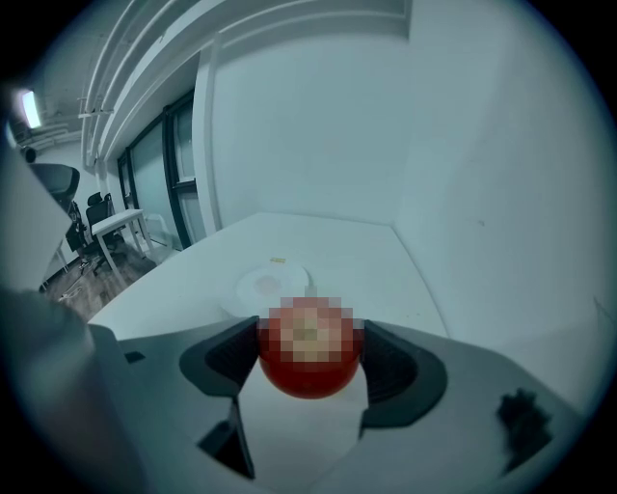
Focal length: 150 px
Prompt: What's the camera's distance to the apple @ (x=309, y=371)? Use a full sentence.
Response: The camera is separated from the apple @ (x=309, y=371) by 6.2 cm.

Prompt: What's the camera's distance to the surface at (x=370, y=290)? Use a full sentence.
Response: The camera is separated from the surface at (x=370, y=290) by 24.0 cm.

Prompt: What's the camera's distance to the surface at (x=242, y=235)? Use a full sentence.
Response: The camera is separated from the surface at (x=242, y=235) by 43.0 cm.

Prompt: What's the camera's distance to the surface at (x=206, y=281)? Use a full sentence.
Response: The camera is separated from the surface at (x=206, y=281) by 24.7 cm.

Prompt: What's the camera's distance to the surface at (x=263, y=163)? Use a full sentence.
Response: The camera is separated from the surface at (x=263, y=163) by 58.3 cm.

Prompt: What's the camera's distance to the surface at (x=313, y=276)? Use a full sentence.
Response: The camera is separated from the surface at (x=313, y=276) by 27.4 cm.

